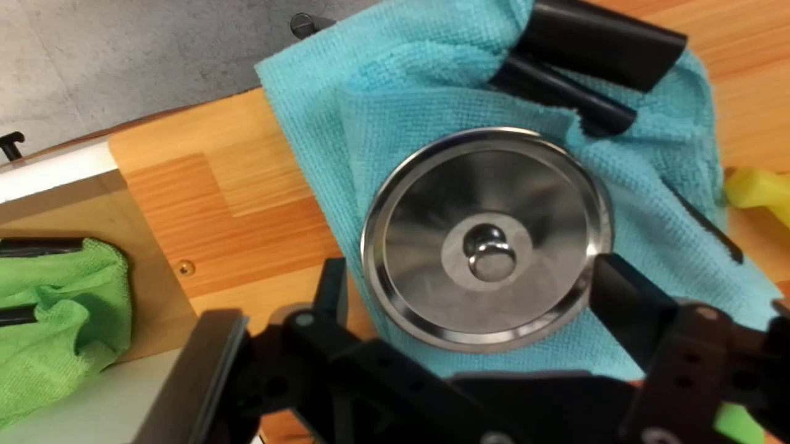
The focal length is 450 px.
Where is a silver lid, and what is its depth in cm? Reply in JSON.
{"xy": [486, 233], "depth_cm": 16.3}
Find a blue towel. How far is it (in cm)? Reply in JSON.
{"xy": [377, 88], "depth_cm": 15.8}
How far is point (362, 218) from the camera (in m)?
0.175
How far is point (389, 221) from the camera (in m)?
0.165
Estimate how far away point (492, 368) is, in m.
0.205
